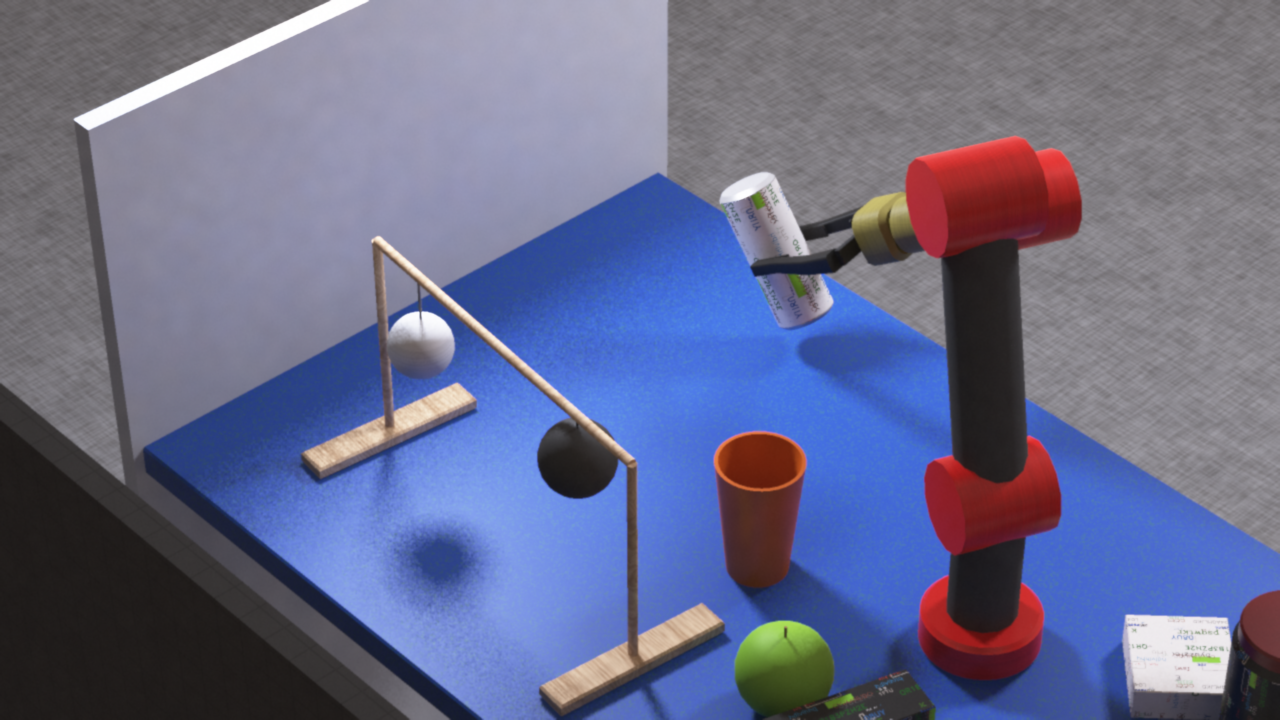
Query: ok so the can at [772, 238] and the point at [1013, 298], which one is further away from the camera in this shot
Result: can at [772, 238]
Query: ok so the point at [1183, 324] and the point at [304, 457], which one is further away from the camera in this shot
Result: point at [1183, 324]
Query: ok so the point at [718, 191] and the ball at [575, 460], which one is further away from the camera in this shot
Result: point at [718, 191]
